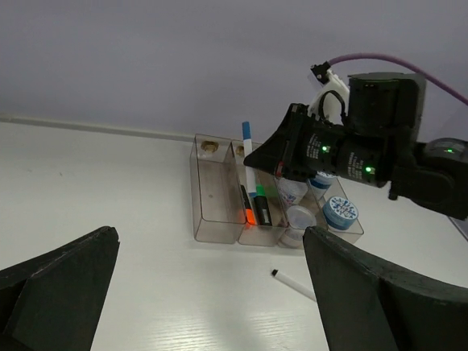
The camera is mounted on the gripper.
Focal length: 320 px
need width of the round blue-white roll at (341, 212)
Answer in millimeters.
approximately 62 mm
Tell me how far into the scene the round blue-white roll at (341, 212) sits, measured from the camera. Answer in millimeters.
approximately 590 mm
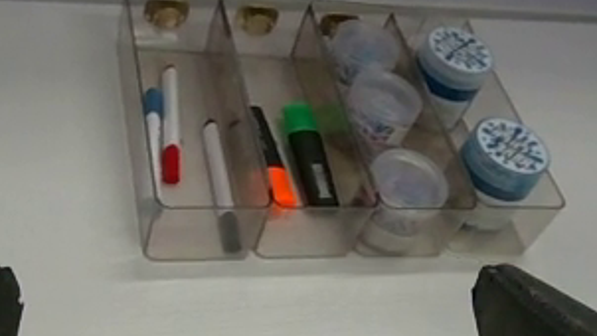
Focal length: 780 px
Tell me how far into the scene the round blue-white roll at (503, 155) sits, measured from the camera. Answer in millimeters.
approximately 583 mm
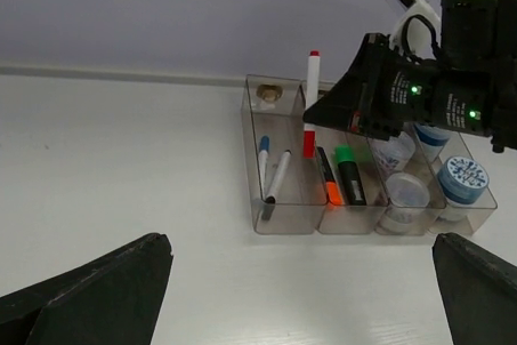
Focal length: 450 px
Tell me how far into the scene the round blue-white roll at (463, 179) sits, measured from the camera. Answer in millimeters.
approximately 579 mm
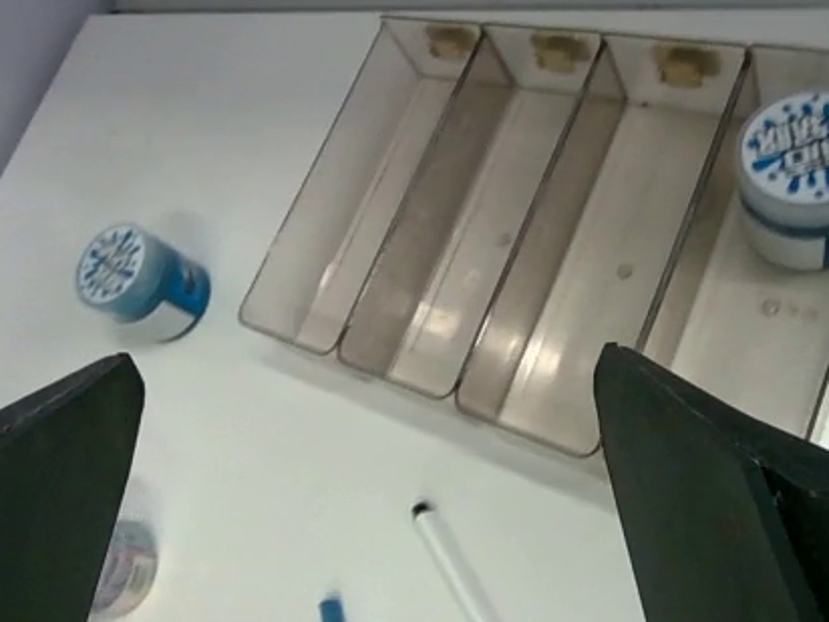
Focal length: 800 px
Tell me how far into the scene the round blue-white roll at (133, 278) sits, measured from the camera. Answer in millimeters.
approximately 523 mm
